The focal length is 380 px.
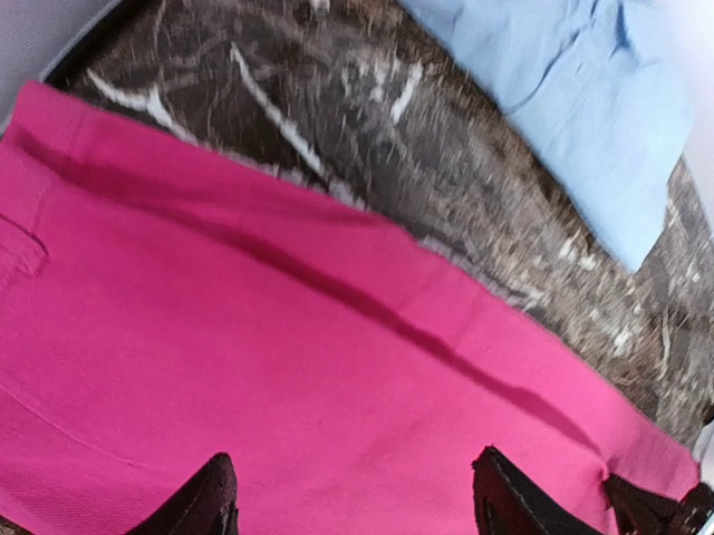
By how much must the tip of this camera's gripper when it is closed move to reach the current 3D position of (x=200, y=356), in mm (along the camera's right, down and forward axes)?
(-65, -17, 60)

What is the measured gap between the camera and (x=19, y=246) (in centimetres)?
12.4

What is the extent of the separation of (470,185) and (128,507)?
0.832ft

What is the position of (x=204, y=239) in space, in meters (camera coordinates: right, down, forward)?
(-0.059, -0.012, 0.152)

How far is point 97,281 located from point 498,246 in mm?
207

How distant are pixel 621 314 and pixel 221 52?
13.37 inches

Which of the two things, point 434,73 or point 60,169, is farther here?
point 434,73

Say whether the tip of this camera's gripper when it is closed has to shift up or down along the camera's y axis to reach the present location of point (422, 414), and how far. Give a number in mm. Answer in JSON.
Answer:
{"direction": "down", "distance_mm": 24}

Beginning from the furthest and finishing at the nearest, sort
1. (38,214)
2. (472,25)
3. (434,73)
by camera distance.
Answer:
(434,73) > (472,25) > (38,214)

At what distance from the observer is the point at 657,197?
8.64 inches

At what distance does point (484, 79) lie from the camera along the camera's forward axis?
183 mm

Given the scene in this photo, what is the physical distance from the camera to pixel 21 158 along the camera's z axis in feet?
0.397

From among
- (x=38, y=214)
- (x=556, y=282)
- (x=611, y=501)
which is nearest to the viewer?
(x=38, y=214)

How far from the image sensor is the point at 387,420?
184mm

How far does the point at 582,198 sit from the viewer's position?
0.675 ft

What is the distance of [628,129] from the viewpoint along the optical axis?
204mm

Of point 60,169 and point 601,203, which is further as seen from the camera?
point 601,203

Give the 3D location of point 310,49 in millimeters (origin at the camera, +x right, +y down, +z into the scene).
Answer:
(-18, -110, 171)

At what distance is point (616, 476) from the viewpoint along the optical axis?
0.263 metres

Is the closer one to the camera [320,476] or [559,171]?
[320,476]

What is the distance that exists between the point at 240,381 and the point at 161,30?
0.172 metres

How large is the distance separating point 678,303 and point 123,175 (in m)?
0.489

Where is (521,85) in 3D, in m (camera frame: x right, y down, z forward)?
(0.095, -0.101, 0.178)

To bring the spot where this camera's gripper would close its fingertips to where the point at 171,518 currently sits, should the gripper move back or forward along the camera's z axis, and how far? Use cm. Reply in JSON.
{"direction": "back", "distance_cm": 3.4}

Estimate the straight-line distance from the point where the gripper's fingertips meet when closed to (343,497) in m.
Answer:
0.109

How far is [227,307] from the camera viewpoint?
15.6 centimetres

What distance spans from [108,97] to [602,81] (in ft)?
0.936
